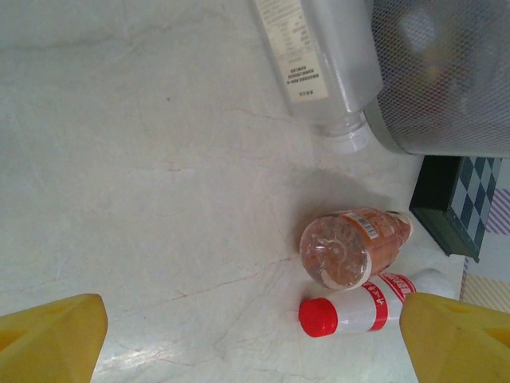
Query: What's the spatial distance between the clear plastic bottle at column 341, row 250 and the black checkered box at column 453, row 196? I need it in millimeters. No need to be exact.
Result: 243 millimeters
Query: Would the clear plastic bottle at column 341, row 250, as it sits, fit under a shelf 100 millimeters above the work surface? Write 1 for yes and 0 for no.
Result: 1
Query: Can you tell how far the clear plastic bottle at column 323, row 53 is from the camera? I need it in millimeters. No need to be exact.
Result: 193 millimeters
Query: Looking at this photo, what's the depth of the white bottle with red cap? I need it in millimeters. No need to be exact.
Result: 279 millimeters
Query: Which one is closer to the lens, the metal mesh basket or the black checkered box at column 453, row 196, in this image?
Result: the metal mesh basket
